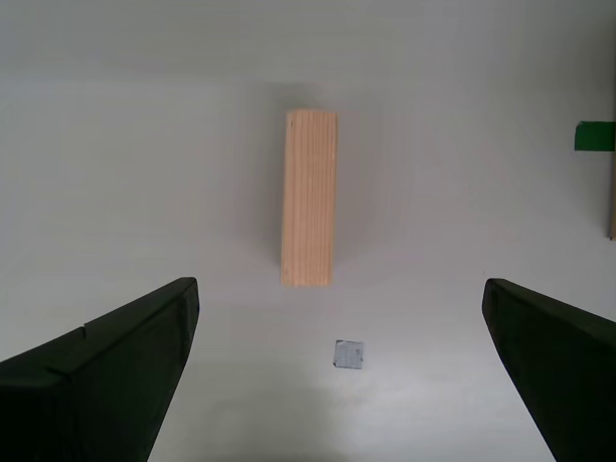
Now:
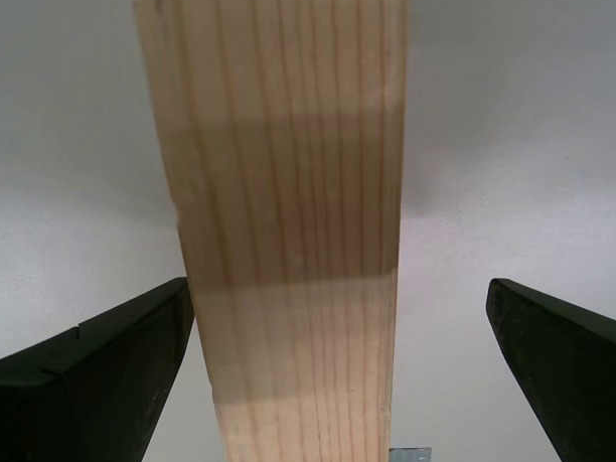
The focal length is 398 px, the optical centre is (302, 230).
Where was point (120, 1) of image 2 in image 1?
[258, 129]
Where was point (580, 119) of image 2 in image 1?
[412, 181]
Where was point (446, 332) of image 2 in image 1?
[368, 270]
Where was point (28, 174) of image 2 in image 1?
[210, 181]
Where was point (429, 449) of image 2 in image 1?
[362, 343]
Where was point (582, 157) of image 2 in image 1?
[416, 195]
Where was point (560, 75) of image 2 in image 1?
[403, 165]
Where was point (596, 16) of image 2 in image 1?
[412, 148]
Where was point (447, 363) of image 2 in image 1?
[369, 288]
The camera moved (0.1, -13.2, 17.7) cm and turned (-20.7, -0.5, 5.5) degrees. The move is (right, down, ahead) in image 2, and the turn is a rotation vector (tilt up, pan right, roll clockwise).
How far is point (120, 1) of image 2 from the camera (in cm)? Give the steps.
In image 1: (258, 129)
Lens distortion: small
With the camera's turn undone = (258, 129) rotated by (20.7, 0.5, -5.5) degrees = (235, -42)
Shift in x = 235 - 120 = 115 px
Pixels from centre = 235 - 302 = -67 px
Depth = (focal length * move right - pixels from centre * move ahead) / shift = (398 * 0.1 - (-67) * 17.7) / 115 = (39.8 - (-1185.9)) / 115 = 1225.7 / 115 = 10.7 cm
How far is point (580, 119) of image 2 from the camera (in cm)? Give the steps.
In image 1: (412, 181)
Lens distortion: small
With the camera's turn undone = (412, 181) rotated by (20.7, 0.5, -5.5) degrees = (417, 8)
Shift in x = 417 - 580 = -163 px
Pixels from centre = 417 - 302 = 115 px
Depth = (focal length * move right - pixels from centre * move ahead) / shift = (398 * 0.1 - 115 * 17.7) / (-163) = (39.8 - 2035.5) / (-163) = -1995.7 / (-163) = 12.2 cm
